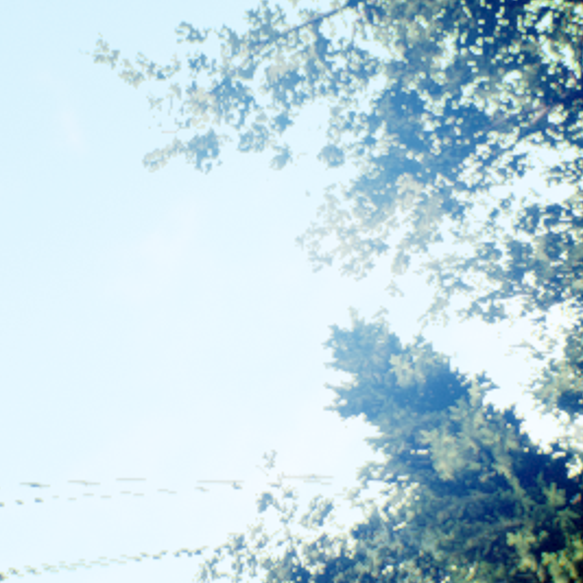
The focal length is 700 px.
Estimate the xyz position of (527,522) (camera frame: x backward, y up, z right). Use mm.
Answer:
(-20332, -6536, 6418)

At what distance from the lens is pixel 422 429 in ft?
77.3

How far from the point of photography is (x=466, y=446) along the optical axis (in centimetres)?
2140

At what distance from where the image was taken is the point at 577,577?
1999cm

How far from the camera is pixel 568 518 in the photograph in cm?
2060

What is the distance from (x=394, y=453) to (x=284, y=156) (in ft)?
35.3

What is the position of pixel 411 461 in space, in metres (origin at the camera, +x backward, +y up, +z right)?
(-23.79, -5.74, 3.82)

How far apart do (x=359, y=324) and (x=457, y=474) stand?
623 cm

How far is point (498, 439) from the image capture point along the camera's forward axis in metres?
22.3

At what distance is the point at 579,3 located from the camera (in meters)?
20.2

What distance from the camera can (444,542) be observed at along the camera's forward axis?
79.1 feet

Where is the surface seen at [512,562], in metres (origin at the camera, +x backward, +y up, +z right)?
(-21.89, -8.26, 6.48)

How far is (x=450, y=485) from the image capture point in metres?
22.8

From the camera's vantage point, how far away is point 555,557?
21.2 metres
